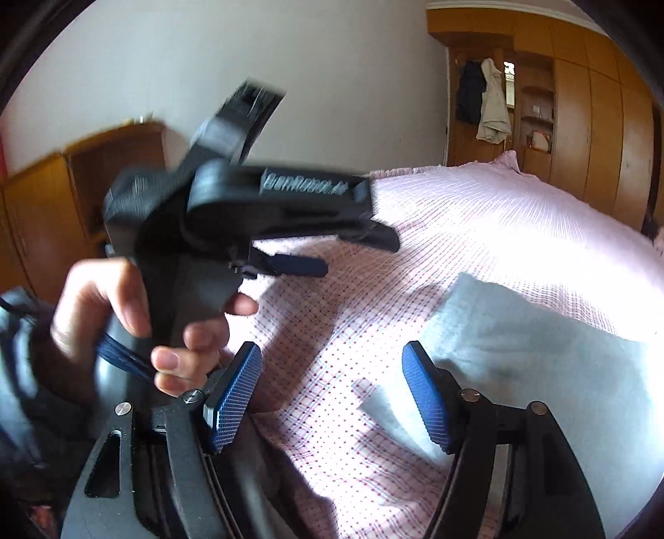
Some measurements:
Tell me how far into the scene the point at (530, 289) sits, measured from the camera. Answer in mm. 218
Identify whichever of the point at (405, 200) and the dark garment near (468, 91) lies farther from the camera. dark garment near (468, 91)
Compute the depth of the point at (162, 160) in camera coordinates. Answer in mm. 938
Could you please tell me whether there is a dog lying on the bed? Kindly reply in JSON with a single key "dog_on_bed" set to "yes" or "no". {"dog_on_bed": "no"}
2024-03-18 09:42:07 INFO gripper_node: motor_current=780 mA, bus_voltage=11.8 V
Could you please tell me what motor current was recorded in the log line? 780 mA
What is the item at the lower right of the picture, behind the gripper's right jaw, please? It is a piece of pale blue-grey fabric lying on the bed.
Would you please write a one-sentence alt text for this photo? A hand holds a black handheld device above a gripper's two jaws, in a bedroom with a patterned bedspread and wooden cupboards.
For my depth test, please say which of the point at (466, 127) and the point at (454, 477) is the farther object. point at (466, 127)
